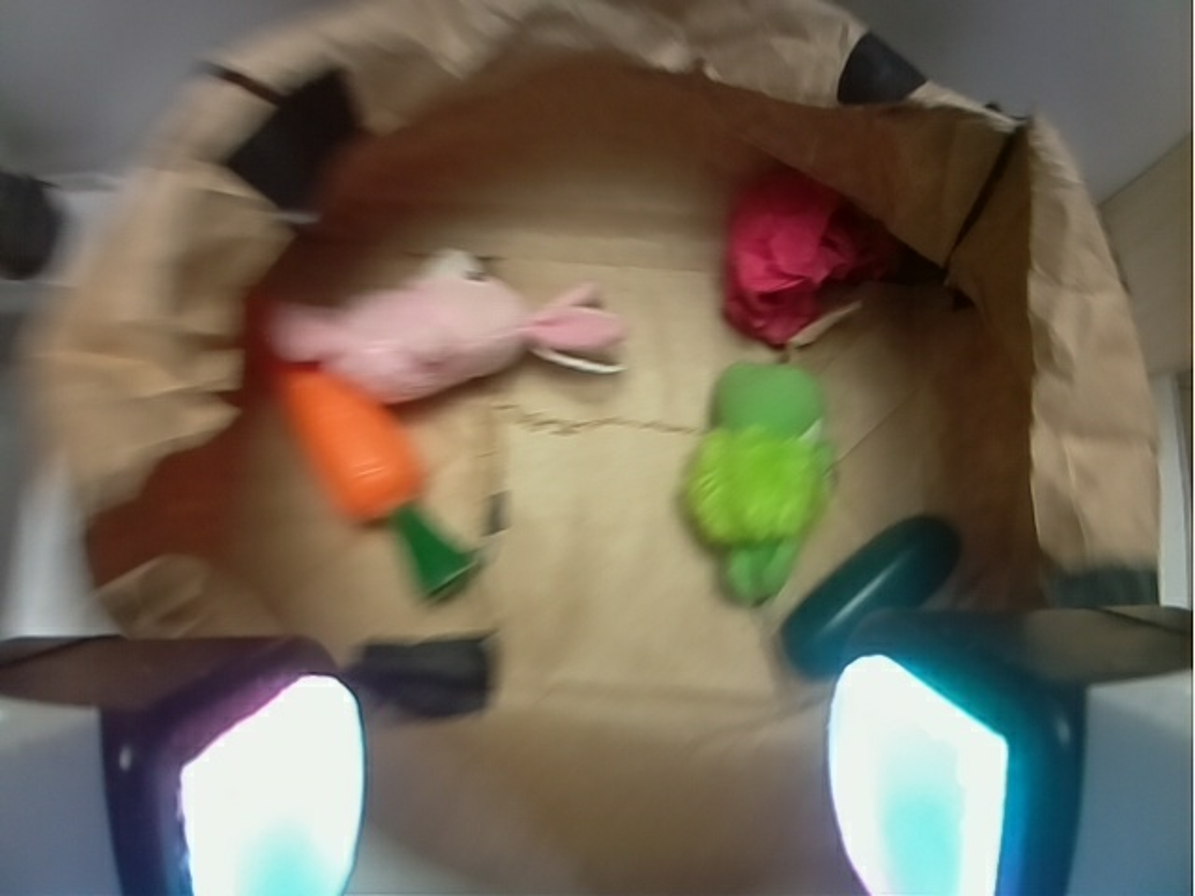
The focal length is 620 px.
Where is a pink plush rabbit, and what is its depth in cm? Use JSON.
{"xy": [437, 329], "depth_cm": 19.5}
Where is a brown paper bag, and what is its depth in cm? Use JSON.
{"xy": [168, 336], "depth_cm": 13.6}
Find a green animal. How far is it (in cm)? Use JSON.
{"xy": [757, 476], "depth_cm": 18.9}
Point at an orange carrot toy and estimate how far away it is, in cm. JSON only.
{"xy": [363, 458], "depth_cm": 20.1}
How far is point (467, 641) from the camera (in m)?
0.21
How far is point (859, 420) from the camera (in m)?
0.22
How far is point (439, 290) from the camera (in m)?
0.20
